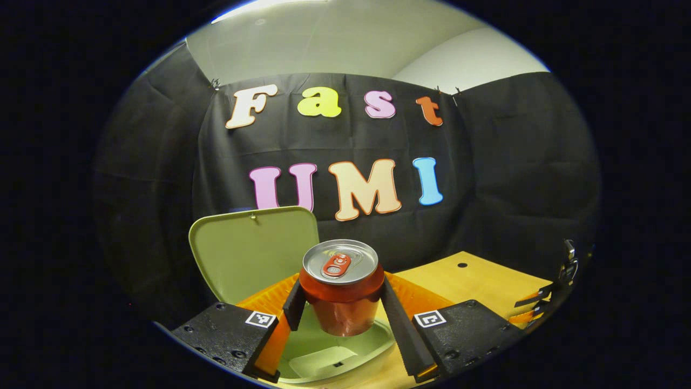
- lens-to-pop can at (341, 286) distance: 0.095m
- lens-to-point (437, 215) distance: 0.834m
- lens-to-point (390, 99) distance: 0.804m
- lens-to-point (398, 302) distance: 0.084m
